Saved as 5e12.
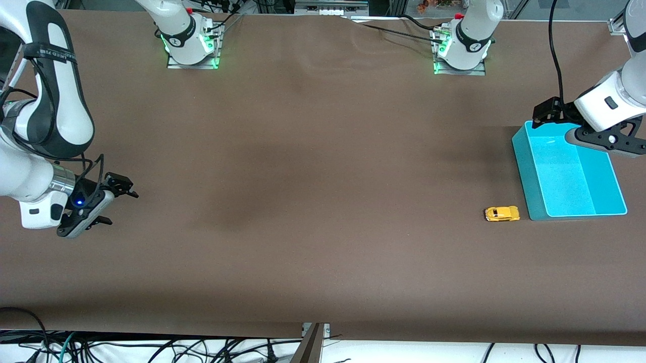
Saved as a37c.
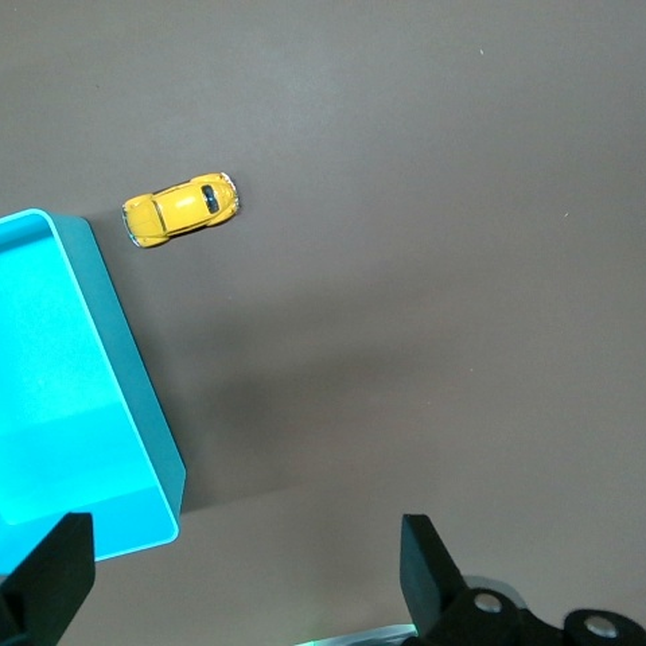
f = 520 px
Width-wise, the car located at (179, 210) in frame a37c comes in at 4.2 cm.
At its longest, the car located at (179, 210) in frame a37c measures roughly 10.9 cm.
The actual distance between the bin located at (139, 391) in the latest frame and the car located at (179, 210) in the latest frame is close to 17.6 cm.
